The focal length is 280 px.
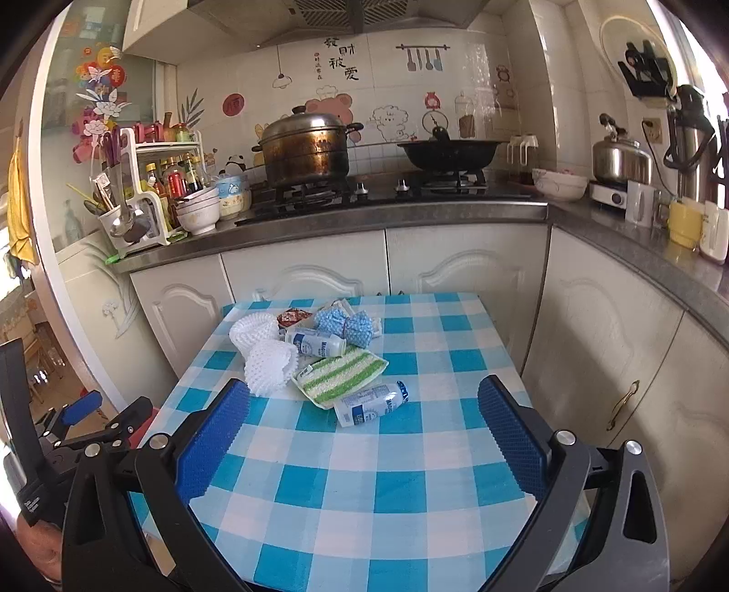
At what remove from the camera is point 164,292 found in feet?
2.272

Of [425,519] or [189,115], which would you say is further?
[189,115]

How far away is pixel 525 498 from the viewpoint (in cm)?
21.7

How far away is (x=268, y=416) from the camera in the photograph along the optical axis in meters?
0.367

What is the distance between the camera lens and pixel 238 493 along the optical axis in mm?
253

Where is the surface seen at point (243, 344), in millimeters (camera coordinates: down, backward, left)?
(71, -433, 205)

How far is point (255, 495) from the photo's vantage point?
253 millimetres

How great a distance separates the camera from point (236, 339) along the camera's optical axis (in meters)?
0.432

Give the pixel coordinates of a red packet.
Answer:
(291, 316)

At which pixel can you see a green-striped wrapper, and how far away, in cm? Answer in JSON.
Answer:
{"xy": [342, 373], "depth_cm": 41.0}

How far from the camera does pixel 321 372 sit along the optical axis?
0.412m

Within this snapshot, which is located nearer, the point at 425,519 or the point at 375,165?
the point at 425,519

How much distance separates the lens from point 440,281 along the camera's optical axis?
2.151 ft

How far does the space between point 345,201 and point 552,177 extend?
1.759 ft

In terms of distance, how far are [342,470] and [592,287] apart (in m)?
0.550

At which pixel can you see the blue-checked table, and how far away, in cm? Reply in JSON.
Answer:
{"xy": [410, 460], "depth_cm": 29.3}

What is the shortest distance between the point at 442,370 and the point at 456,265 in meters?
0.301

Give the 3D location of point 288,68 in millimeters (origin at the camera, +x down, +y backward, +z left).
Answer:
(-930, -796, 310)

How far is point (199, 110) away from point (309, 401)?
127.8 cm

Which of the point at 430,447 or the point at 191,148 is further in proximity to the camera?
the point at 191,148
